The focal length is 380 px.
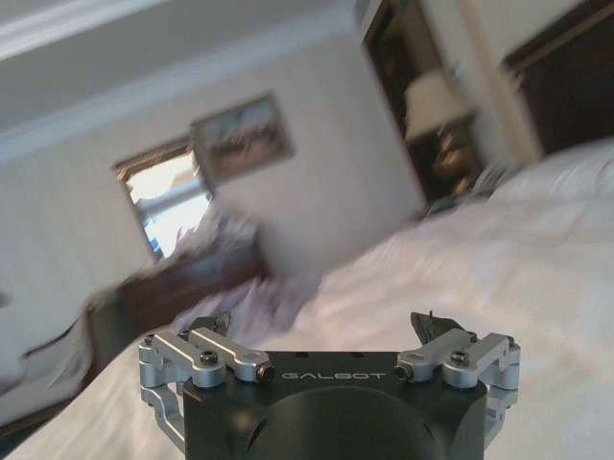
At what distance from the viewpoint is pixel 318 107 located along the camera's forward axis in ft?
11.582

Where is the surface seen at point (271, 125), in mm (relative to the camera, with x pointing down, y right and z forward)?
(-990, -287, 3478)

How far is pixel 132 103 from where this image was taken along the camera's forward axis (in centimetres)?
338.8

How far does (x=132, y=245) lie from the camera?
11.195 ft

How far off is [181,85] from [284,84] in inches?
36.85

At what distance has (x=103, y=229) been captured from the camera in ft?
11.087

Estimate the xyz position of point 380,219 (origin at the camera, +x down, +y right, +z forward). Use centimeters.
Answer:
(-11.3, 73.3, 356.6)

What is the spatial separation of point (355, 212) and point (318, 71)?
1366 millimetres

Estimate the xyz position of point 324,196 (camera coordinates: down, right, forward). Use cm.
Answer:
(-32.8, 20.4, 353.9)

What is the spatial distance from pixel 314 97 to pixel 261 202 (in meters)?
1.108

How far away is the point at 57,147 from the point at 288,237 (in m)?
2.233

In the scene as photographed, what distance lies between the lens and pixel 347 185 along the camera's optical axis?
3552 millimetres

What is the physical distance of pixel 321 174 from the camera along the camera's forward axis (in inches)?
139.15

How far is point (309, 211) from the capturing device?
11.576 ft

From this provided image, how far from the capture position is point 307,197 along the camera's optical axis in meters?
3.522

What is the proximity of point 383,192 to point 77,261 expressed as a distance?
113.27 inches

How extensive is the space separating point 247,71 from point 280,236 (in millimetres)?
1557

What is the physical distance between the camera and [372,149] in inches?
140.52
